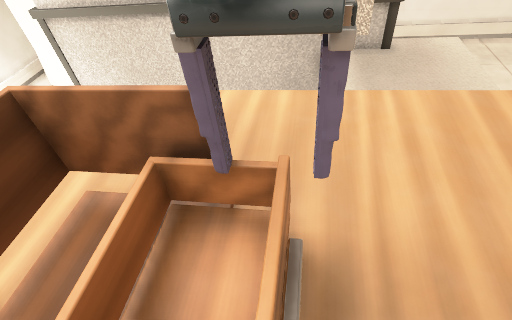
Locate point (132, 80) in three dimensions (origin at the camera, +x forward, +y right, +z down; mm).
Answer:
(1268, -522, -336)

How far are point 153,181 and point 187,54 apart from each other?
124 millimetres

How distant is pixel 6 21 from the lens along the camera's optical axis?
2170 millimetres

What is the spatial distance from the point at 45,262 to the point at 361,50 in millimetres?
1039

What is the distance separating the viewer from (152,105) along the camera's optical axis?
241mm

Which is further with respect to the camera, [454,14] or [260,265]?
[454,14]

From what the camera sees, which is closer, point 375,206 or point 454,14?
point 375,206

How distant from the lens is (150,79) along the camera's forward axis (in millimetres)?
1251

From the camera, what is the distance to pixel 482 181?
1.064ft

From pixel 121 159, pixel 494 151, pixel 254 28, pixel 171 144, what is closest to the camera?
pixel 254 28

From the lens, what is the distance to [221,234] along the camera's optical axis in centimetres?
27.1

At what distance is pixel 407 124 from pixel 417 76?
1.889ft

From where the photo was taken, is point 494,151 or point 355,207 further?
point 494,151

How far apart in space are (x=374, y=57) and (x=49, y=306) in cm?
102.6

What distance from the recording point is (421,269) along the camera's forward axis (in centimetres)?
26.2

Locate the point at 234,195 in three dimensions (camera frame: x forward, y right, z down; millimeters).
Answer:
(266, -19, 31)

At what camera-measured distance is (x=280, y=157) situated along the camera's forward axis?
0.234 meters

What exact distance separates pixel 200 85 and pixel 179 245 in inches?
6.04

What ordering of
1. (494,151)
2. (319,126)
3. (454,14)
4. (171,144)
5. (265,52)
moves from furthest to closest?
(454,14)
(265,52)
(494,151)
(171,144)
(319,126)

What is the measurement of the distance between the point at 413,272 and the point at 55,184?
350mm

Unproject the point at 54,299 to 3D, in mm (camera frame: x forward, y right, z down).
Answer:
(263, -176, 122)

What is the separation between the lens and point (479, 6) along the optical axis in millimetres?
2081

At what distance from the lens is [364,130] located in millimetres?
402
